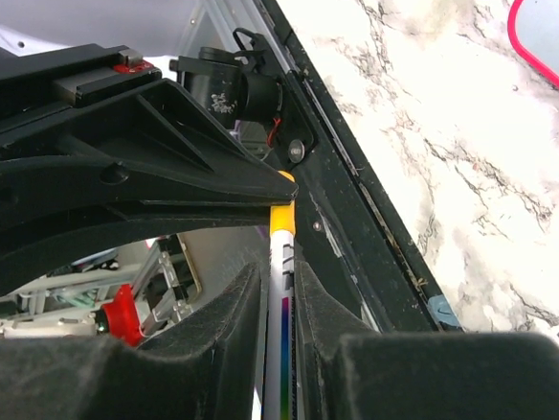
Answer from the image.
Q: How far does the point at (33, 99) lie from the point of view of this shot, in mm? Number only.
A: 136
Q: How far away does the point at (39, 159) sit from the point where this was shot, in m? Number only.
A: 0.114
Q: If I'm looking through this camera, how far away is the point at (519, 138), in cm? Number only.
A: 29.3
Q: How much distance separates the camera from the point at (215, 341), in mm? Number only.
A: 73
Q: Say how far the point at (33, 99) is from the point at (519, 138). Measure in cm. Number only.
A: 32.1
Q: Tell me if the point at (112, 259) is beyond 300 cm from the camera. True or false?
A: False
